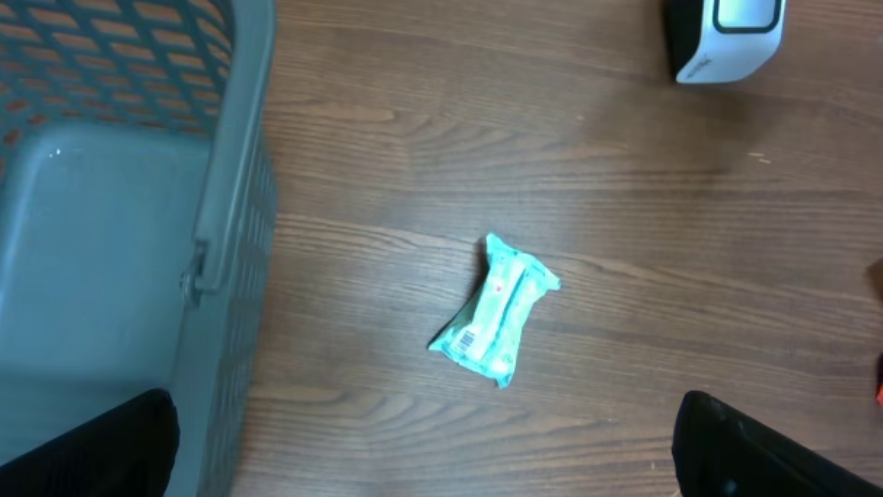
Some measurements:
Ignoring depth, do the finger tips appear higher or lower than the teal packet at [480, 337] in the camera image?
lower
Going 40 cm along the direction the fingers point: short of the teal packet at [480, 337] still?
no
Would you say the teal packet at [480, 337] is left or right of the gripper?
right
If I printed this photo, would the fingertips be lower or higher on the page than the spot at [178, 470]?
higher
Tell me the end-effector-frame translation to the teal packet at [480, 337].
right: 5.6 cm, down: 19.6 cm, forward: 29.0 cm
